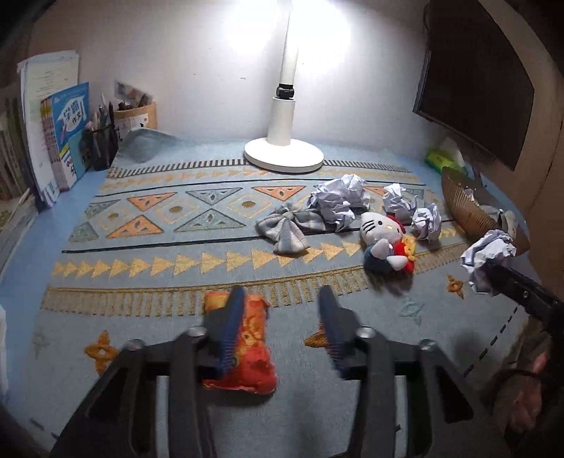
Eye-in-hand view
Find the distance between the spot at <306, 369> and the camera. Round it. Seen from the camera, the spot at <306, 369> lies at a depth of 14 centimetres.
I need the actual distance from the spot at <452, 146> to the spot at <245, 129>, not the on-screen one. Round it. The Euclidean distance from the spot at <452, 146> to the spot at <245, 129> measures 65 centimetres.
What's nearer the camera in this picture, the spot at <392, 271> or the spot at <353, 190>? In the comparison between the spot at <392, 271> and the spot at <353, 190>, the closer to the camera is the spot at <392, 271>.
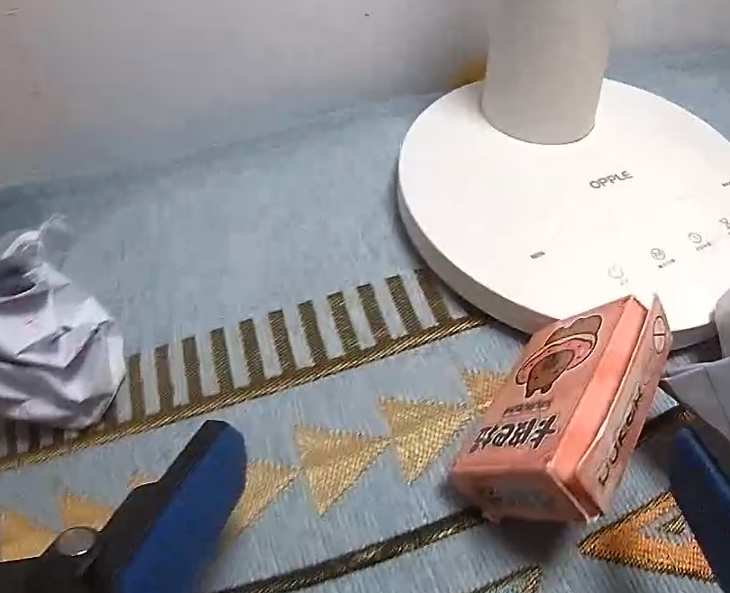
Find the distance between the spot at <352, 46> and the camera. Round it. Seen from the camera, the spot at <352, 46> lies at a depth of 23 centimetres.
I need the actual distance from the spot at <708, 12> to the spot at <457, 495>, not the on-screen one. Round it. The Euclidean distance from the spot at <708, 12> to the spot at <457, 495> measures 31 centimetres.
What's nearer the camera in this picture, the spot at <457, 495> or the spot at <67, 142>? In the comparison between the spot at <457, 495> and the spot at <67, 142>, the closer to the camera is the spot at <457, 495>.
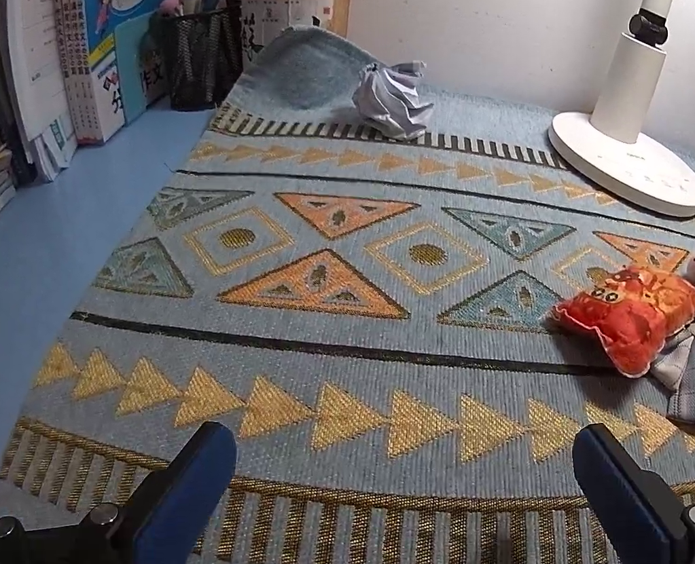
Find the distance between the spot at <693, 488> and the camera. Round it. Seen from the camera, the spot at <693, 488> lies at a depth of 11 centimetres.
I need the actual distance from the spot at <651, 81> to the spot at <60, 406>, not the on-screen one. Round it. The Euclidean distance from the spot at <651, 81> to the spot at <60, 406> measures 45 centimetres.
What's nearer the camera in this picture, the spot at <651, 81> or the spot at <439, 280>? In the comparison between the spot at <651, 81> and the spot at <439, 280>, the closer to the camera is the spot at <439, 280>.
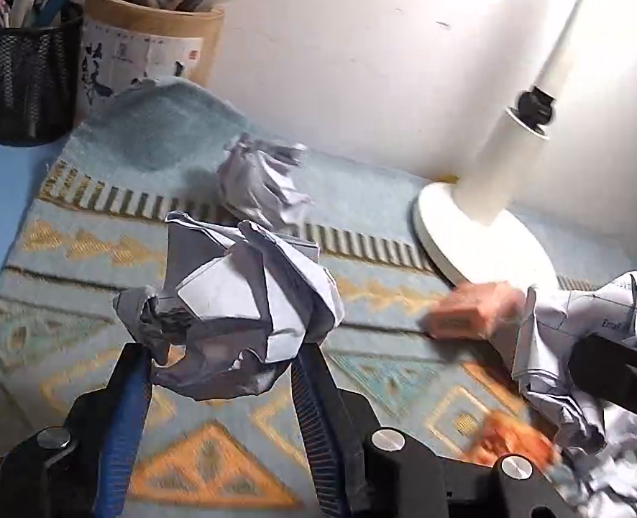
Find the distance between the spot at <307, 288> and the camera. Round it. Seen from the camera, the spot at <307, 288> lies at a depth of 11 centimetres.
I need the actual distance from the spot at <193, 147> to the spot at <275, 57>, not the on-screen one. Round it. The Euclidean distance from the spot at <193, 147> to the spot at <275, 57> measures 10 centimetres.
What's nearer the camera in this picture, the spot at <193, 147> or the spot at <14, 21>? In the comparison between the spot at <193, 147> and the spot at <14, 21>, the closer to the camera is the spot at <14, 21>.
